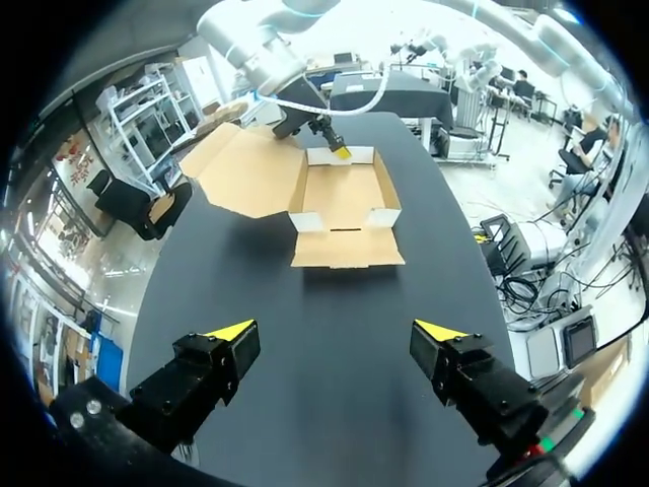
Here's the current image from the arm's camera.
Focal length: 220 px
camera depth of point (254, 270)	0.341 meters
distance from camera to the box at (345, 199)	0.361 meters
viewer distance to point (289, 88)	0.277 meters
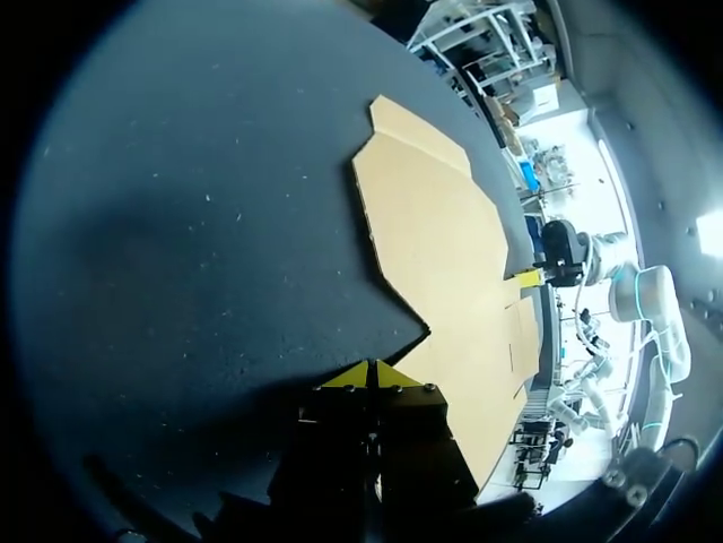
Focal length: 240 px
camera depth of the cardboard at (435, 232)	0.171 meters
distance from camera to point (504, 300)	0.275 meters
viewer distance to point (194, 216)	0.064 meters
